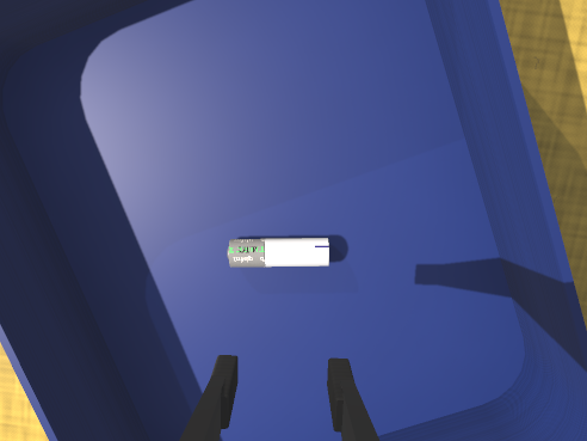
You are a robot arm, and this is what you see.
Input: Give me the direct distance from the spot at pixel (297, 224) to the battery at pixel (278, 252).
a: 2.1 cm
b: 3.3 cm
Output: a
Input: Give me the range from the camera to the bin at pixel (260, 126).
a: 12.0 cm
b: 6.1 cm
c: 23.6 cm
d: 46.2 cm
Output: c
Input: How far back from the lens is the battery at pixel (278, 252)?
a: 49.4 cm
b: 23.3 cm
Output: b
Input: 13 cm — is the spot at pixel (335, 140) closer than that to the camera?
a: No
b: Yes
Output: a
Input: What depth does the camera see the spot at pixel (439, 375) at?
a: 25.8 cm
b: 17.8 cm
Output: a
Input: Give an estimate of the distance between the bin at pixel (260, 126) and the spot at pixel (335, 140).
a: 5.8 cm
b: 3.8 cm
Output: b
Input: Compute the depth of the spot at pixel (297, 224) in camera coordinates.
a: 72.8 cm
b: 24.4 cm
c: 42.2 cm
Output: b
